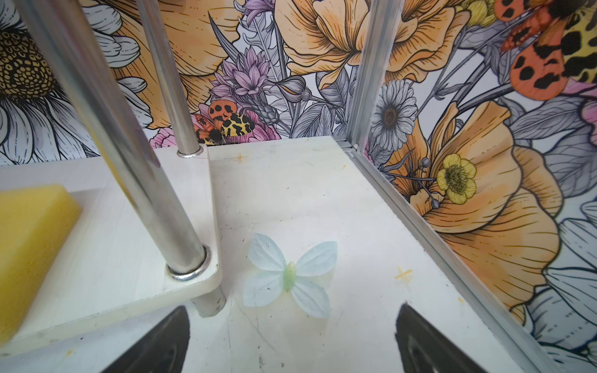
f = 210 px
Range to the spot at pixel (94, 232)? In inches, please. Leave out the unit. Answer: 6.7
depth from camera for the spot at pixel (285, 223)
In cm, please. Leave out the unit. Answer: 28.0
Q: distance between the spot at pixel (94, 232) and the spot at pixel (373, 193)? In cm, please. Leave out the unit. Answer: 33.3
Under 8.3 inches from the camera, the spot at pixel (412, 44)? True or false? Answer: false
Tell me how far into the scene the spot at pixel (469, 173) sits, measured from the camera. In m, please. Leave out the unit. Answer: 0.276
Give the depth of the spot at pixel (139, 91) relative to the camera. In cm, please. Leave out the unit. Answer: 36.0
